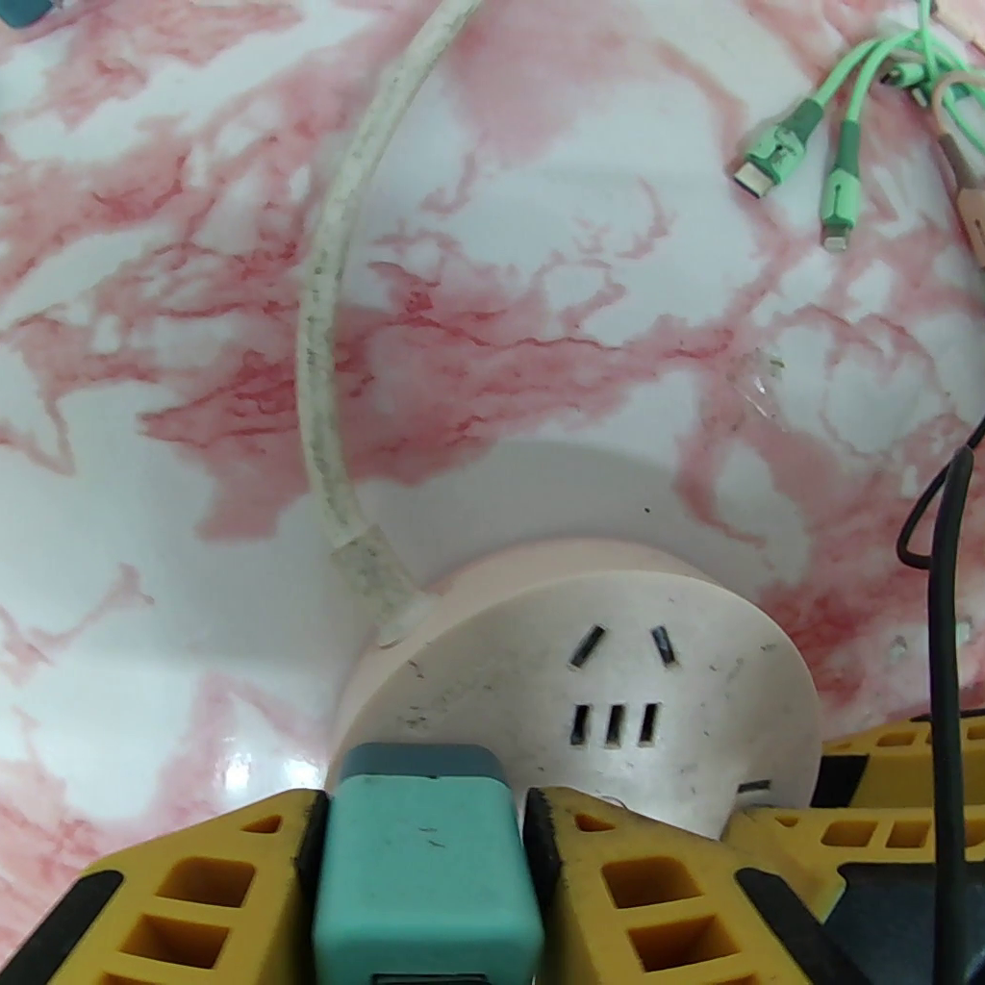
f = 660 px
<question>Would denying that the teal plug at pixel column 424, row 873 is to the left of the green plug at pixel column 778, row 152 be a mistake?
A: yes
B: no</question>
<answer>A</answer>
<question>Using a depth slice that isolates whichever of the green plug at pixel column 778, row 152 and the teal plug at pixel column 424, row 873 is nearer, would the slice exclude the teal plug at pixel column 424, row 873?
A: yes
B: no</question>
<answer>B</answer>
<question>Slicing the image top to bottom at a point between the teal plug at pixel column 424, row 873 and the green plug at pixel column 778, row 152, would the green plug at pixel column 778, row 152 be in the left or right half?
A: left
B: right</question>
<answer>B</answer>
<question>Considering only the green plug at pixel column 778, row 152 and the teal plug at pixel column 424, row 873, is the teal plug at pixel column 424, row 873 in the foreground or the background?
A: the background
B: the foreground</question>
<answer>B</answer>
